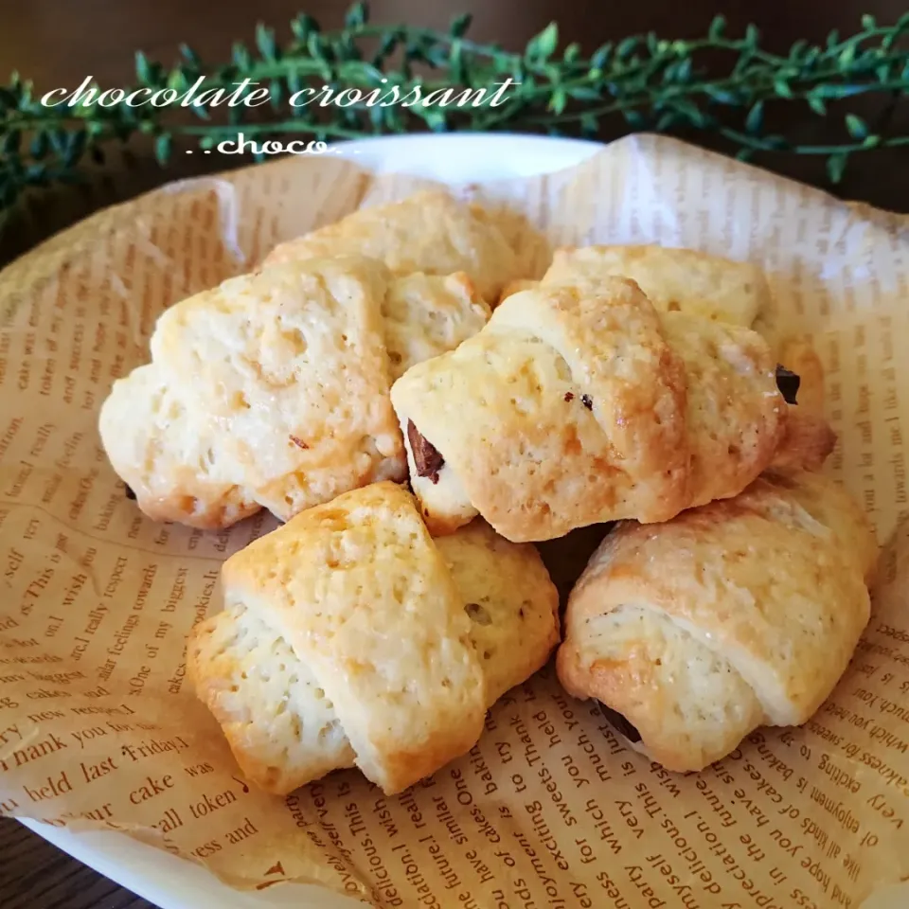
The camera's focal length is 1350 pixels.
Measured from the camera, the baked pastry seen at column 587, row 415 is 264 mm away.
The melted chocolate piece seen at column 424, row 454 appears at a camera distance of 272 mm.
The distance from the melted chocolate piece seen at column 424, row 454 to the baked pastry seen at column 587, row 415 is 34 mm.
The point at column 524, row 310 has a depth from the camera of 277 mm.
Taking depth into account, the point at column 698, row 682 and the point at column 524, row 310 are 82 mm apart.
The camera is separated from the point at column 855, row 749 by 267 mm.
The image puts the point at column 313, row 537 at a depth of 274 mm.
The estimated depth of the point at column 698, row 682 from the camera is 266 mm.
